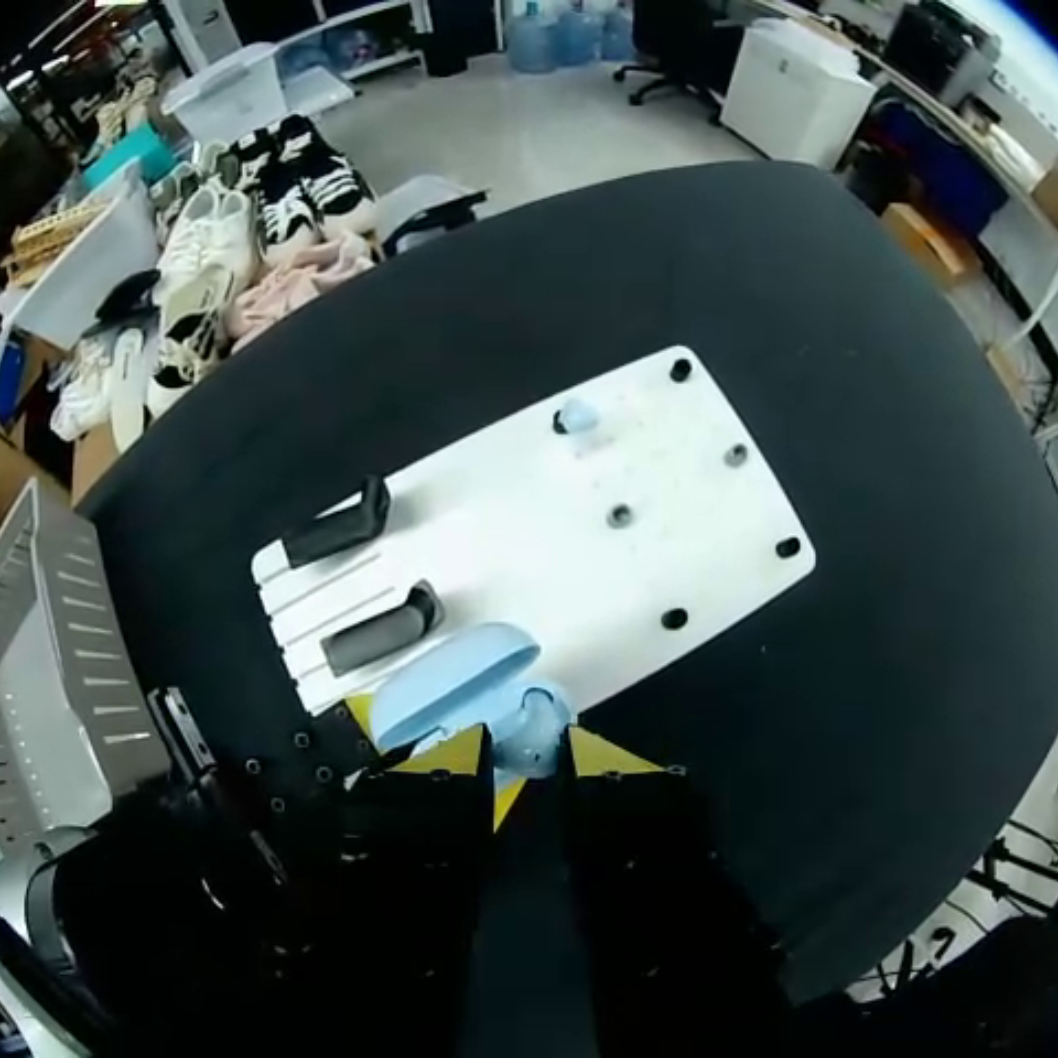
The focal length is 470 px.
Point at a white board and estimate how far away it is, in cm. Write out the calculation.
Pixel: (501, 519)
Opposite edges: (461, 441), (599, 702)
Size in the image = sqrt((599 - 461)**2 + (702 - 441)**2) = 295 px
Actual size ~ 15.8 cm
Distance = focal length * actual size / size in the image = 470 * 15.8 / 295 = 25.2 cm
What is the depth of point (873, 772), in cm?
22.1
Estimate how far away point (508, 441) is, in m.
0.25
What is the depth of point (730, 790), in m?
0.23
